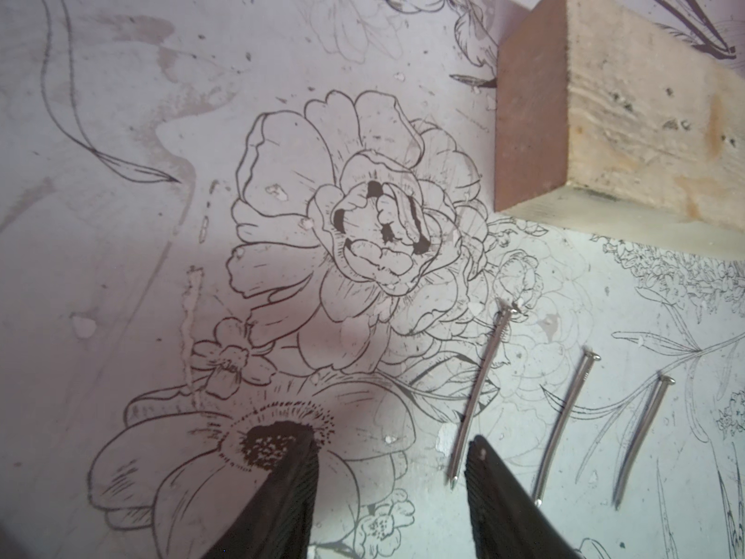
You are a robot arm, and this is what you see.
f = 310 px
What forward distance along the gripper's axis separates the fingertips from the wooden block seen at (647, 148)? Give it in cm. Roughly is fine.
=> About 7 cm
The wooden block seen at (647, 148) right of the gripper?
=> Yes
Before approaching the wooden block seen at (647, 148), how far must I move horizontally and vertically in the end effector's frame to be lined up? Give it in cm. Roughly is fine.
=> Right by 10 cm / up by 7 cm
